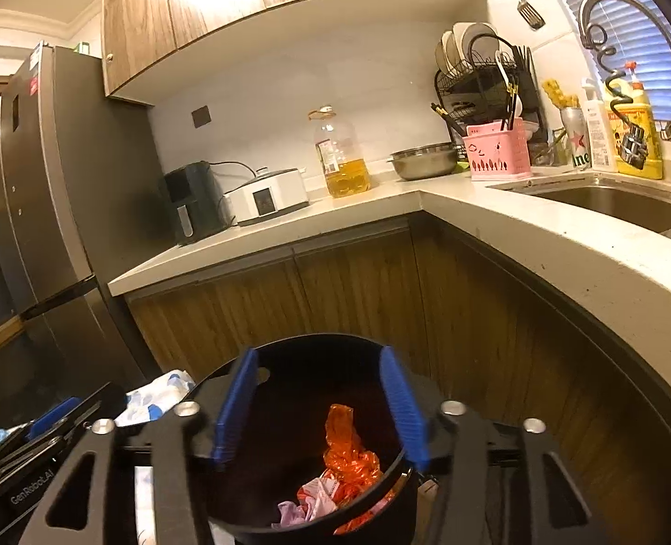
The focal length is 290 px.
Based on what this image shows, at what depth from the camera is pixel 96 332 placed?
0.680m

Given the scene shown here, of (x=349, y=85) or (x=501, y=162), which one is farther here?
(x=349, y=85)

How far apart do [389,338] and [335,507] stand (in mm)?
564

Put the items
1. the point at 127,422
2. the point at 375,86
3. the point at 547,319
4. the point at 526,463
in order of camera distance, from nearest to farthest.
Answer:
the point at 526,463 < the point at 547,319 < the point at 127,422 < the point at 375,86

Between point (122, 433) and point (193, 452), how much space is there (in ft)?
0.087

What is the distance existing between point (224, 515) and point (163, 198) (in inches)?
43.57

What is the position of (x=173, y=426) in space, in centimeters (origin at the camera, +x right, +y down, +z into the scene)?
(-4.7, 4.5, 6.6)

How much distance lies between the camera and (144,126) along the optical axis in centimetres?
102.1

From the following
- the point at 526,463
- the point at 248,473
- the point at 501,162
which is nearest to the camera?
the point at 526,463

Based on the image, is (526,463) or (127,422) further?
(127,422)

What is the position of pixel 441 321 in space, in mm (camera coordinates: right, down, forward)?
(288, 131, 745)

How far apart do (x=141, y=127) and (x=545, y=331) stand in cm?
153.7

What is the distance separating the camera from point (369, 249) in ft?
2.338

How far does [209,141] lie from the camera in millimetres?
1134

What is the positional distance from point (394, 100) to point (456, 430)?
1.289 metres

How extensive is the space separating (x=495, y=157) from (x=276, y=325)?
0.700 m

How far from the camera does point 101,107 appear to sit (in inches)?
28.45

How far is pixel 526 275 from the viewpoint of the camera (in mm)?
292

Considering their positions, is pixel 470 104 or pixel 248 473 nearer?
pixel 248 473

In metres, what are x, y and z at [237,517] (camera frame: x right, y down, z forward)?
(-0.101, 0.262, 0.215)

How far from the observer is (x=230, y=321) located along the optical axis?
786 millimetres

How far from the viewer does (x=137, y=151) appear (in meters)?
0.974

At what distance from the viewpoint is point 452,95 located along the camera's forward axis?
1.015 m
